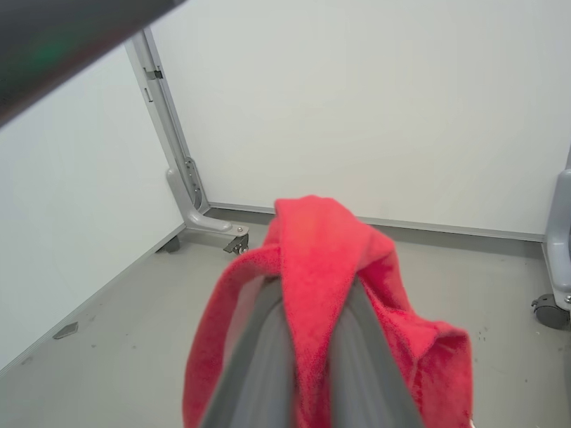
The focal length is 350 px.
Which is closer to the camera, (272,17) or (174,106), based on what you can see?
(272,17)

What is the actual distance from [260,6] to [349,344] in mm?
826

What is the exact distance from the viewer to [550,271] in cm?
64.7

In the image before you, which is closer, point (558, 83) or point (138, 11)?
point (138, 11)

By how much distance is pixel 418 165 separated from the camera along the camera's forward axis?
768mm

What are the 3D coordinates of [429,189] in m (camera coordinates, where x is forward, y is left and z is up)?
(0.786, -0.334, 0.056)

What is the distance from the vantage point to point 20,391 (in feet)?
2.41

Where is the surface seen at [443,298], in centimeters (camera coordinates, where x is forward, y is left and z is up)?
(72.1, -33.4, -18.0)

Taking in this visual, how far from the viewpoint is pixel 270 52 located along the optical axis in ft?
2.56

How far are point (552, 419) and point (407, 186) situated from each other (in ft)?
1.63

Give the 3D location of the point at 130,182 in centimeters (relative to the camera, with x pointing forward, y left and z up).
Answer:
(86.4, 38.6, 7.8)

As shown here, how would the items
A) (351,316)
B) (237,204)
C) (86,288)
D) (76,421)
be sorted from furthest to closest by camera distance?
(237,204)
(86,288)
(76,421)
(351,316)

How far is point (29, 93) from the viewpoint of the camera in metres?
0.08

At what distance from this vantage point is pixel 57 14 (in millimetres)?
72

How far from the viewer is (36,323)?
72.4cm

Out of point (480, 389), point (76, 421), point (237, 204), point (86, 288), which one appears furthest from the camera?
point (237, 204)

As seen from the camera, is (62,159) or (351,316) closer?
(351,316)

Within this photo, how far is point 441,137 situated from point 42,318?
92.3 cm

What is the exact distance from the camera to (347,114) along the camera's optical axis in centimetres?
77.8

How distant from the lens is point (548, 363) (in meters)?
0.56

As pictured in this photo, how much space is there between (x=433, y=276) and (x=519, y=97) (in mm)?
410

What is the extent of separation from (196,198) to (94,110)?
421 millimetres

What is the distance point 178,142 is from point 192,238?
30.3 cm
